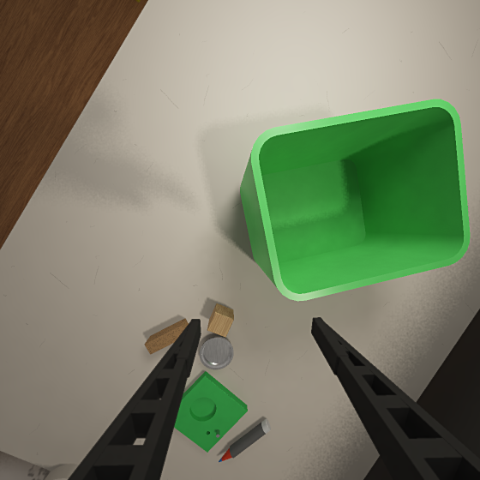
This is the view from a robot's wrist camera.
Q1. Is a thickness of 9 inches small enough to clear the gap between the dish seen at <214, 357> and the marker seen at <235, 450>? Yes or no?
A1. No

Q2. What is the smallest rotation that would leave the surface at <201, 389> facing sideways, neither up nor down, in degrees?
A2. 90 deg

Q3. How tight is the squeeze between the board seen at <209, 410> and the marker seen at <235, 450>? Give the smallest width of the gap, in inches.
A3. 1 inch

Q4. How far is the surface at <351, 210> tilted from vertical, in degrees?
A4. 90 deg

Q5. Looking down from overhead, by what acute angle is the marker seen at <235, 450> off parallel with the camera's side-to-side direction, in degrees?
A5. 36 deg

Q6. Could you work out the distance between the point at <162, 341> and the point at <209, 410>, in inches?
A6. 6 inches

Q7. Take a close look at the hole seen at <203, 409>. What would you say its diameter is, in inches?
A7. 2 inches

